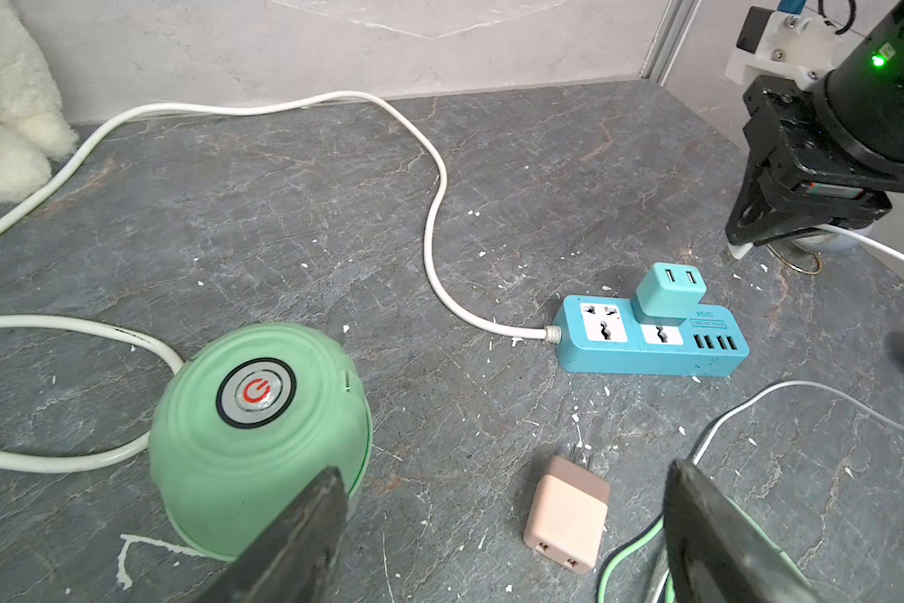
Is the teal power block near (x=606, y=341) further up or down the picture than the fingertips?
Up.

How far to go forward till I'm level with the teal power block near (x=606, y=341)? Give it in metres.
0.215 meters.

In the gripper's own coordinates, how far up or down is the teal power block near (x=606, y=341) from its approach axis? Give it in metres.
Down by 0.133 meters.

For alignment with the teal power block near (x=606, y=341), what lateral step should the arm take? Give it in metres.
Right by 0.079 meters.

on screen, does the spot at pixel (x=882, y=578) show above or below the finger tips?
Below.

